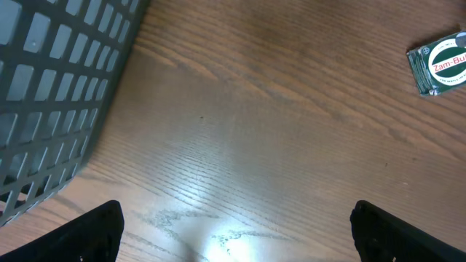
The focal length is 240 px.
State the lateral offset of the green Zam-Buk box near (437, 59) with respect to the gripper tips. right by 24.8 cm
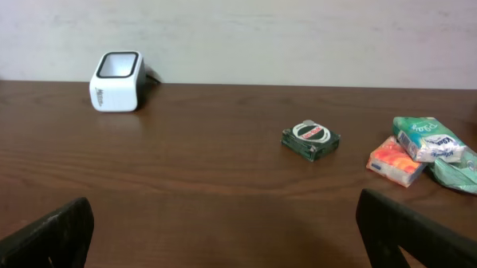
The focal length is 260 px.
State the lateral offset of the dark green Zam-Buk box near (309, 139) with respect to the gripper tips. right by 13.2 cm
